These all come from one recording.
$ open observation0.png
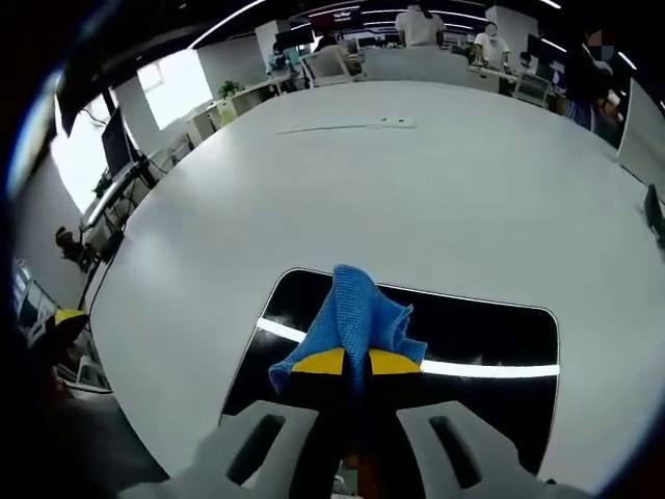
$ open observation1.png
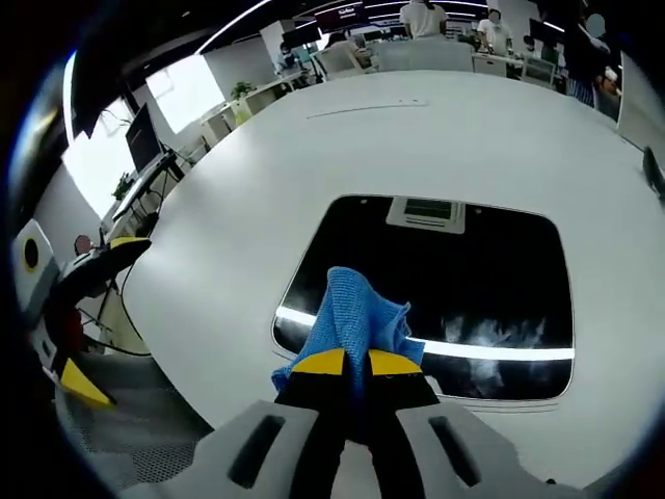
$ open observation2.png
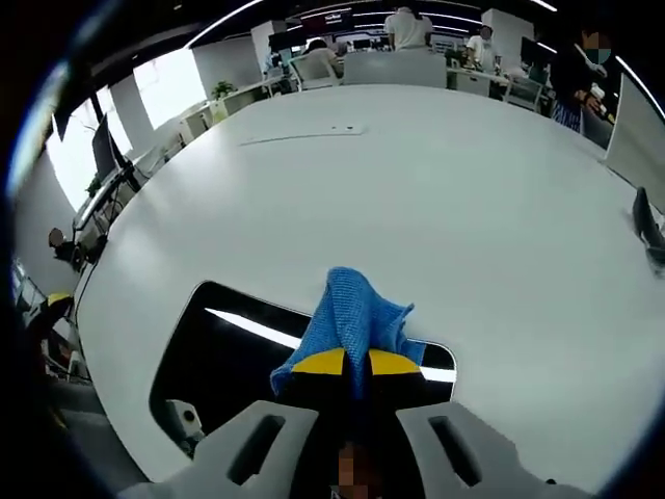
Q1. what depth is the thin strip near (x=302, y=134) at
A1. 39.0 cm

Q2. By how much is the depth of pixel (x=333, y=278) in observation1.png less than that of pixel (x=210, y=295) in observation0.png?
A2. 5.2 cm

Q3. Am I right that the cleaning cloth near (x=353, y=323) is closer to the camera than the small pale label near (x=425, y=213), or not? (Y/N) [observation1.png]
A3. Y

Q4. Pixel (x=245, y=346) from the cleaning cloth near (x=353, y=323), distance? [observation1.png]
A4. 11.1 cm

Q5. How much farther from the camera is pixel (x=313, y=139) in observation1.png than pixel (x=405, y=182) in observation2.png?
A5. 13.0 cm

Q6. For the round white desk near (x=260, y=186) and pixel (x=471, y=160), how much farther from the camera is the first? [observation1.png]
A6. 9.3 cm

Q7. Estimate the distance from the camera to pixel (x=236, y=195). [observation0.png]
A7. 29.0 cm

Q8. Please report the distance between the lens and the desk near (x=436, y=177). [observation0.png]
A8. 23.6 cm

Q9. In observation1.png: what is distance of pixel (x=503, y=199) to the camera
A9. 17.6 cm

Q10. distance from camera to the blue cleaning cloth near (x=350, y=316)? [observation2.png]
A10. 11.4 cm

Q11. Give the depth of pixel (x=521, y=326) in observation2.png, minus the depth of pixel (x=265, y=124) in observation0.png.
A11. -41.2 cm

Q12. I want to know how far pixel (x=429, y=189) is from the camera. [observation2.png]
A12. 22.8 cm

